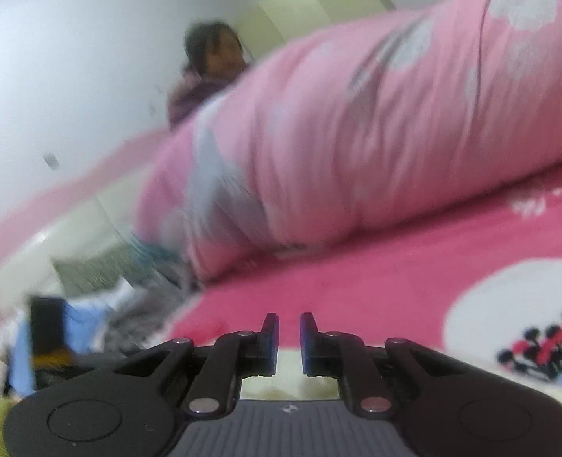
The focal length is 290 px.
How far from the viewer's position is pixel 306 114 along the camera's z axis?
28.2 centimetres

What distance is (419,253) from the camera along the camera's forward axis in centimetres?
25.1

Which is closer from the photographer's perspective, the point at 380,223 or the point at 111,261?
the point at 380,223

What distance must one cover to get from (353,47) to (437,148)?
148 millimetres

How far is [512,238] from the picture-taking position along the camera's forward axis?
184 millimetres

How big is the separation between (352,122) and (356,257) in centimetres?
14.3

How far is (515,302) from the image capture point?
13.8cm

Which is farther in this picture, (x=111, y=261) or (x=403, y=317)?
(x=111, y=261)

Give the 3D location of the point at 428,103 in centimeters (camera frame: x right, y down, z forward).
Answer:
(12.9, -11.3, 22.2)

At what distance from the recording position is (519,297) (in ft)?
0.457

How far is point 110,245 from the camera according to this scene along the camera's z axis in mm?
1041

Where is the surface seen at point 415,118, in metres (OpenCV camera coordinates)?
(0.119, -0.100, 0.231)

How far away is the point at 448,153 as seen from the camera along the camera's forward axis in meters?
0.228

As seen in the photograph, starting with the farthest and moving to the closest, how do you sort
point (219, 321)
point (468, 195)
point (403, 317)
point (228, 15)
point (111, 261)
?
1. point (228, 15)
2. point (111, 261)
3. point (219, 321)
4. point (468, 195)
5. point (403, 317)

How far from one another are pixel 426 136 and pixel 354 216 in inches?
4.64

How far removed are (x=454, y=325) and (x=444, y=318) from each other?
1.0 centimetres

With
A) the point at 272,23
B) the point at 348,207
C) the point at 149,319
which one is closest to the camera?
the point at 348,207

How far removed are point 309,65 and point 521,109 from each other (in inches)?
9.17

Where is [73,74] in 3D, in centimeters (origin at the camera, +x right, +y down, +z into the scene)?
(-107.4, -82.0, 108.7)

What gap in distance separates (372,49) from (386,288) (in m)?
0.239

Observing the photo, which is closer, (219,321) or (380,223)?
(380,223)

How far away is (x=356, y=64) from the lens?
0.258 m

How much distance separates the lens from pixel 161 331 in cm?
45.1
